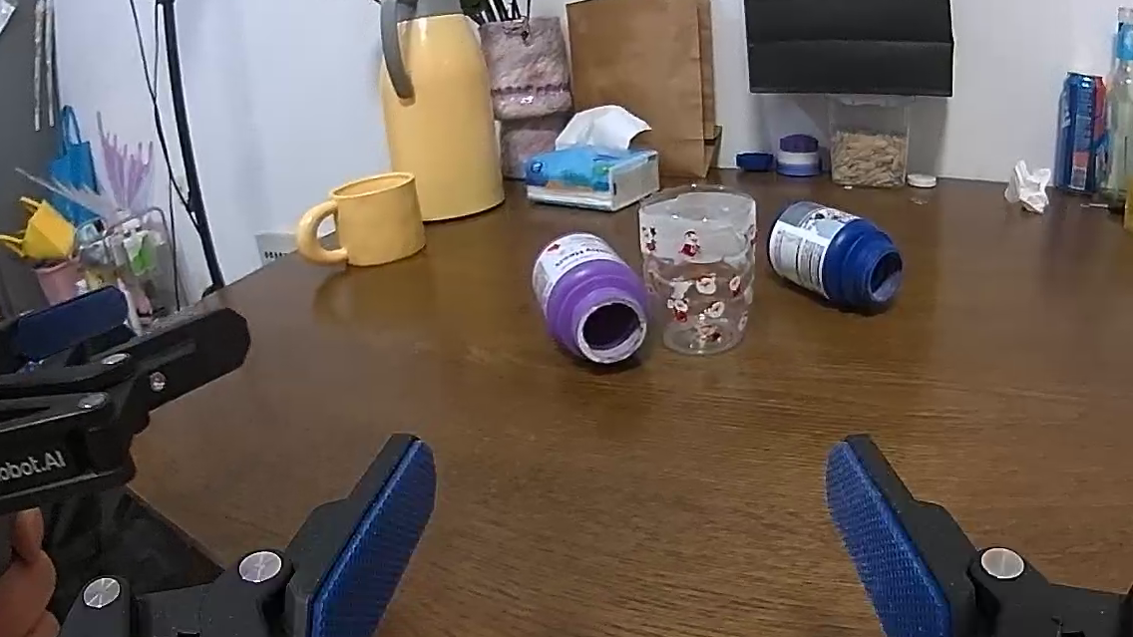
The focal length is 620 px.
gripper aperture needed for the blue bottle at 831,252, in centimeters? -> Around 6.1 cm
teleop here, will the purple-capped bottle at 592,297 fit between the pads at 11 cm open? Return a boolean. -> True
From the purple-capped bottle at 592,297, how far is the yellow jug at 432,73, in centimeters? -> Around 44.4 cm
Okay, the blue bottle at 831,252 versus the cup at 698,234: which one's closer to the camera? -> The cup
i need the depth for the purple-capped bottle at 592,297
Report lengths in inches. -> Around 13.8 in
